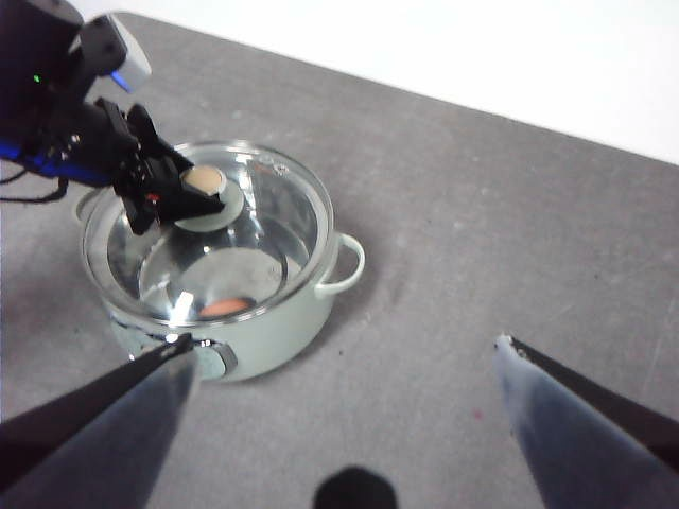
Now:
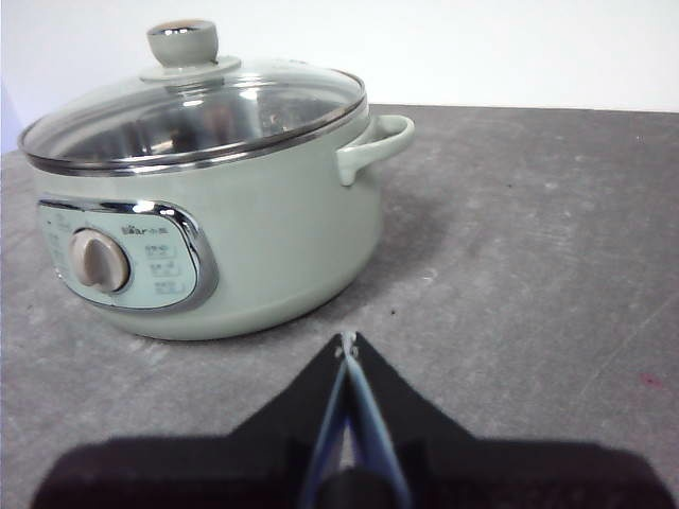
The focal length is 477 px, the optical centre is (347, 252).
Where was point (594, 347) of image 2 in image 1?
[454, 388]
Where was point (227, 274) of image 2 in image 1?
[243, 361]
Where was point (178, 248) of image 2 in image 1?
[215, 358]
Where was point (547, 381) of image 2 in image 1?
[424, 413]
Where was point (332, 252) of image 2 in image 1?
[306, 332]
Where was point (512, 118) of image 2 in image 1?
[445, 120]
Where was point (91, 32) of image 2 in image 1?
out of view
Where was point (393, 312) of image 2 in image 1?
[340, 353]
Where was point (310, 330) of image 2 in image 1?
[290, 368]
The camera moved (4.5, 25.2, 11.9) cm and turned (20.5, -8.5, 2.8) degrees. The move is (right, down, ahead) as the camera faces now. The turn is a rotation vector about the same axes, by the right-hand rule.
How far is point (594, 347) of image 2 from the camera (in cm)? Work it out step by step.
Match in image 1: (454, 388)
Lens distortion: small
Corrected for the turn = (454, 388) rotated by (-20.5, 8.5, -2.8) degrees = (576, 609)
Shift in y = 609 − 347 = 262 px
Pixels from centre = 609 − 252 = 357 px
Depth = (focal length × move down − pixels from centre × move ahead) ÷ shift = (477 × 25.2 − 357 × 11.9) ÷ 262 = (12020.4 − 4248.3) ÷ 262 = 7772.1 ÷ 262 = 29.7 cm
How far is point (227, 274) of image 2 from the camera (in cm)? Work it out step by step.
Match in image 1: (243, 361)
Lens distortion: small
Corrected for the turn = (243, 361) rotated by (-20.5, 8.5, -2.8) degrees = (316, 565)
Shift in y = 565 − 274 = 291 px
Pixels from centre = 565 − 252 = 313 px
Depth = (focal length × move down − pixels from centre × move ahead) ÷ shift = (477 × 25.2 − 313 × 11.9) ÷ 291 = (12020.4 − 3724.7) ÷ 291 = 8295.7 ÷ 291 = 28.5 cm
